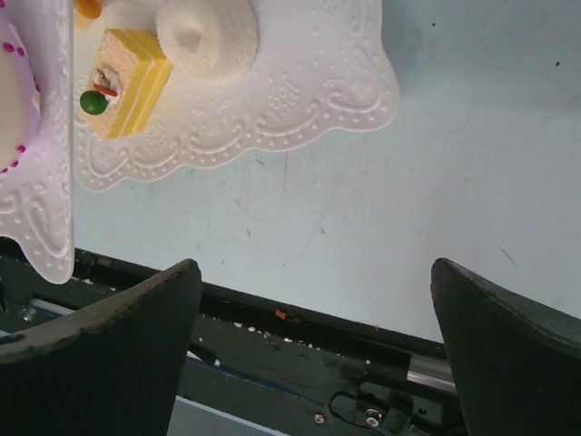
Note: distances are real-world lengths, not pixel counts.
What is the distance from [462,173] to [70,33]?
19.7 cm

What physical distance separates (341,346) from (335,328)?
1.5cm

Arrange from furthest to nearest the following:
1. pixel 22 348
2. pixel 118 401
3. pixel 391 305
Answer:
1. pixel 391 305
2. pixel 118 401
3. pixel 22 348

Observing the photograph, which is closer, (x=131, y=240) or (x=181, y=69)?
(x=181, y=69)

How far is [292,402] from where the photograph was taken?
353 mm

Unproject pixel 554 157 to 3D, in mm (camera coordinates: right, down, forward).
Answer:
(141, -32, 199)

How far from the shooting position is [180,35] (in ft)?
0.714

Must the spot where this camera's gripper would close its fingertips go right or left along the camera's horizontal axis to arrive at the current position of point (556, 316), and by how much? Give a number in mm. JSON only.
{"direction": "right", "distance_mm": 52}

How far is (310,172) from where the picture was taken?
0.257m

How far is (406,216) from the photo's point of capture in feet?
0.803

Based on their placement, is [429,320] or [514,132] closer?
[514,132]

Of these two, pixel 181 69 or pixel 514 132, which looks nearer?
pixel 514 132

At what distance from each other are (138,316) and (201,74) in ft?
0.539

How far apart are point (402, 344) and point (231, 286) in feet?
0.474

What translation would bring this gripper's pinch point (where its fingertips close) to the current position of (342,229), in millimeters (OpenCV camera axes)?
(27, -10, 117)

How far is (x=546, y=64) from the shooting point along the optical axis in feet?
0.603

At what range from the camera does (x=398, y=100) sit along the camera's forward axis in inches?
7.65

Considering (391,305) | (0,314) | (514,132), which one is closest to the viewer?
(514,132)

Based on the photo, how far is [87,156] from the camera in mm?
302

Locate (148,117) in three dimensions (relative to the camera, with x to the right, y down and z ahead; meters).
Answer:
(-0.099, -0.070, 0.279)

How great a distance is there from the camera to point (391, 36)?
8.10 inches

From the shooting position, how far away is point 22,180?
0.489ft

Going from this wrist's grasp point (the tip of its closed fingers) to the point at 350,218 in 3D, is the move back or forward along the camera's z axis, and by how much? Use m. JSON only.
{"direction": "forward", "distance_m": 0.111}

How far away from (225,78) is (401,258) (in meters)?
0.159

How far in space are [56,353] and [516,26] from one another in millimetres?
222

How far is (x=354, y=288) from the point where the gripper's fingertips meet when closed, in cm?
14.3

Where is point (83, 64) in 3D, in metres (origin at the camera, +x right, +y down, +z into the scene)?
(-0.143, -0.106, 0.279)
